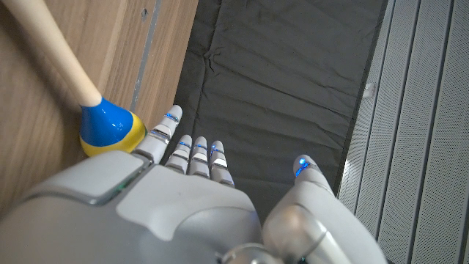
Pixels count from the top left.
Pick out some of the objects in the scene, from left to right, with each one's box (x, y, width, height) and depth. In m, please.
- blue yellow wooden mallet: [1, 0, 145, 156], 0.141 m
- black fabric sheet: [169, 0, 216, 221], 0.708 m

